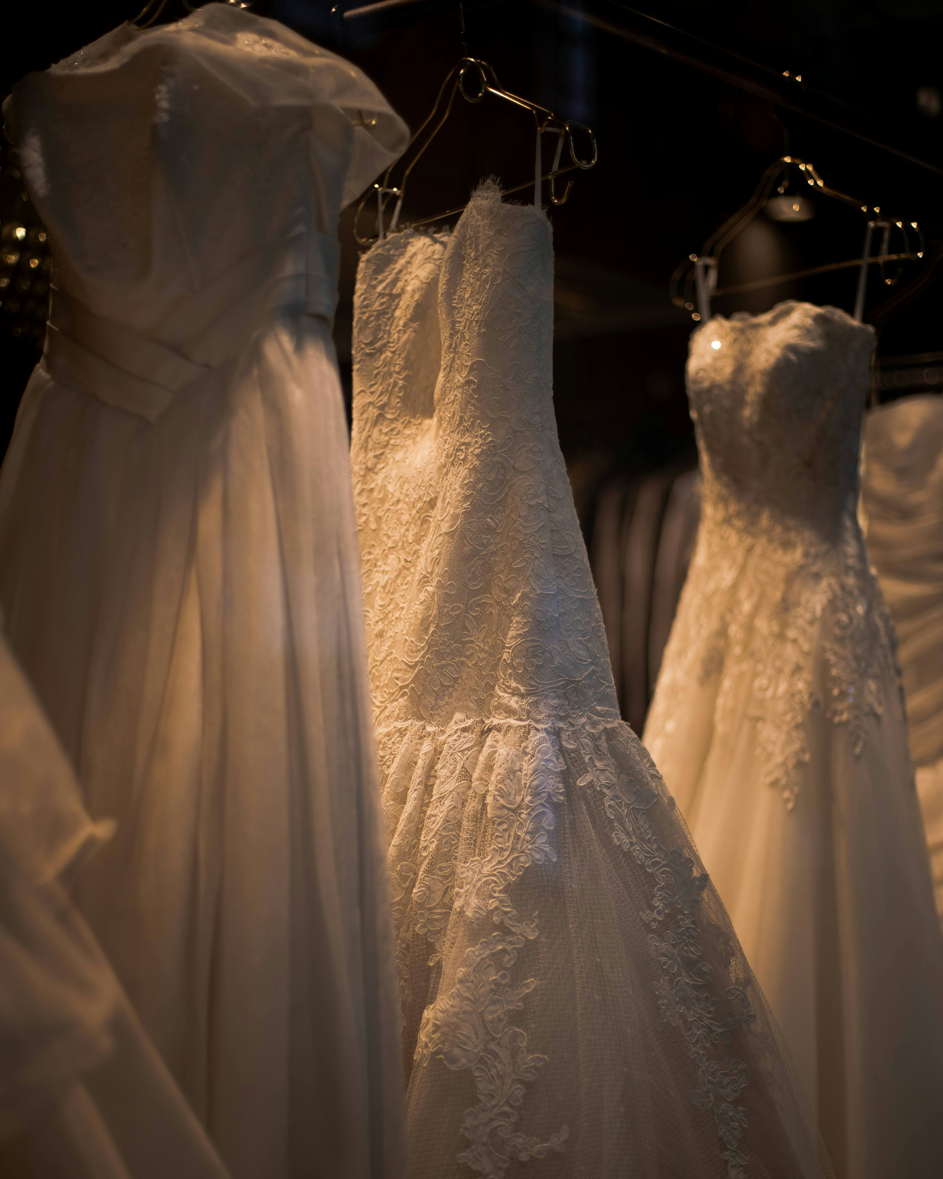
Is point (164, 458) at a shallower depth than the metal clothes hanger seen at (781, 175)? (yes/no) yes
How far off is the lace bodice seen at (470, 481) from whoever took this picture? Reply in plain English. Close to 1.71 metres.
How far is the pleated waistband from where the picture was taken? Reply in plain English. 1.52 metres.
